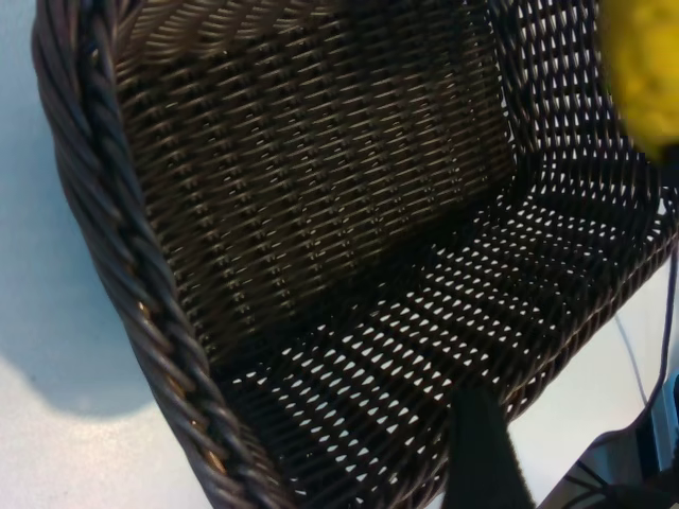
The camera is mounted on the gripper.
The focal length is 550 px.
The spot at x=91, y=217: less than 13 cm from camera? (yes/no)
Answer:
yes
